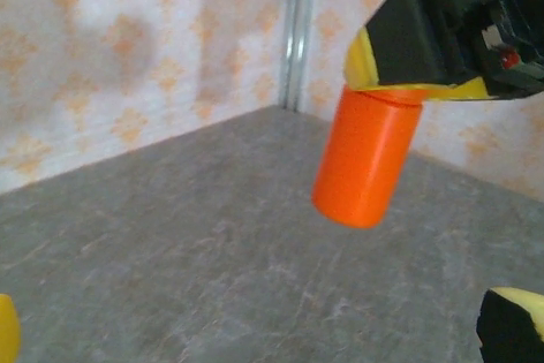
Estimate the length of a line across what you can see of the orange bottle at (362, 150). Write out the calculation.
Real span ≈ 4.8 cm
Edge pixels: (329, 140), (403, 163)
Apparent span = sqrt((403 - 329)^2 + (163 - 140)^2) = 77 px
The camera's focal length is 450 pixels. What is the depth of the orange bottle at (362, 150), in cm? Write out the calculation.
Distance = focal length * real span / apparent span = 450 * 4.8 / 77 = 28.1 cm
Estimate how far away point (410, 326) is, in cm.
37.3
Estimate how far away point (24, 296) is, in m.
0.378
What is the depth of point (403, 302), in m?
0.398
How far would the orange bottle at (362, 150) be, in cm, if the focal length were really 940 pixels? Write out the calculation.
Distance = focal length * real span / apparent span = 940 * 4.8 / 77 = 58.6 cm
